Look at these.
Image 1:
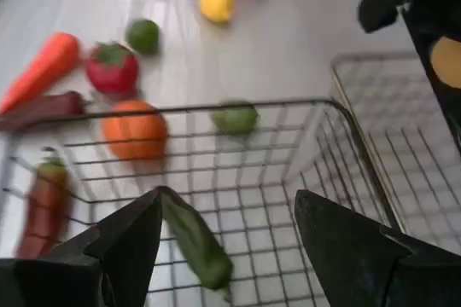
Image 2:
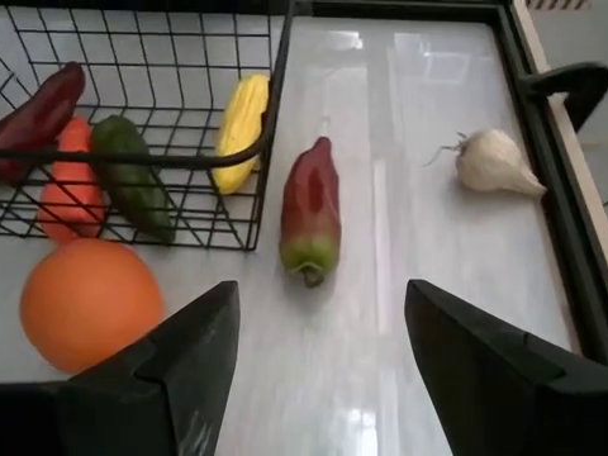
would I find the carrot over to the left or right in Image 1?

left

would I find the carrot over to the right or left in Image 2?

left

